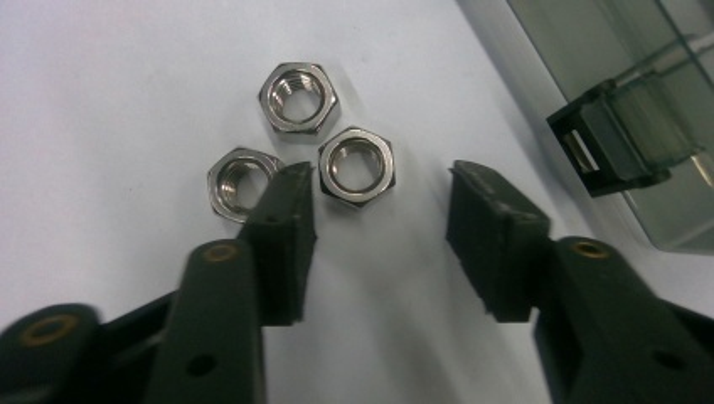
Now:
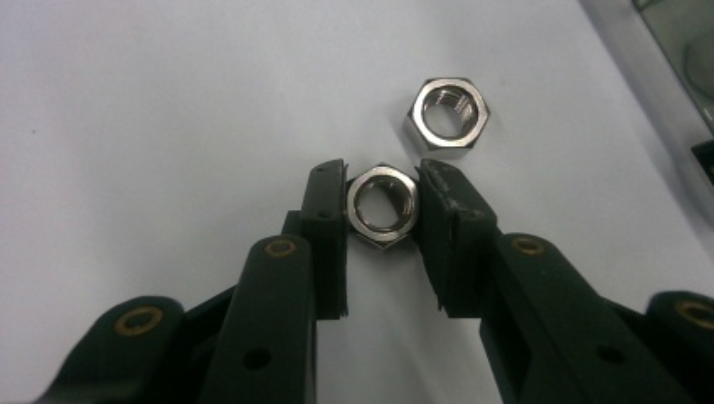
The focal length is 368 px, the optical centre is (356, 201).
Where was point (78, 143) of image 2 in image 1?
out of view
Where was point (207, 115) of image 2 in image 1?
[75, 104]
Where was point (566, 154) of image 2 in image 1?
[426, 128]
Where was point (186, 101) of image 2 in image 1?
[54, 92]
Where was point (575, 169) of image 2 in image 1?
[435, 142]
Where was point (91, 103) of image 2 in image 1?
out of view
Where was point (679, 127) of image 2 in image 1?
[538, 97]
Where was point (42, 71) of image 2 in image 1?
out of view
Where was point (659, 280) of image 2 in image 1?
hidden
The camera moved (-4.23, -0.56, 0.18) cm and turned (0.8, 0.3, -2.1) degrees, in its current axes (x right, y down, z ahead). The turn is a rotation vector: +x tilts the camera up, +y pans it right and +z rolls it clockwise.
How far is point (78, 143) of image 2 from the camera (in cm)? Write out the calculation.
Same point in image 1: out of view, so can't triangulate
Estimated depth ≈ 11.3 cm
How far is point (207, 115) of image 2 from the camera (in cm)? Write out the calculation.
Same point in image 1: (75, 104)
Lens distortion: small
Corrected for the turn = (75, 104) rotated by (-0.8, -0.3, 2.1) degrees = (77, 99)
Disparity in x = 77 − 207 = -130 px
Pixels from centre = 77 − 356 = -279 px
Depth = (focal length × move right − pixels from centre × move ahead) ÷ disparity = (368 × (-4.23) − (-279) × 0.18) ÷ (-130) = (-1556.64 − (-50.22)) ÷ (-130) = -1506.42 ÷ (-130) = 11.6 cm
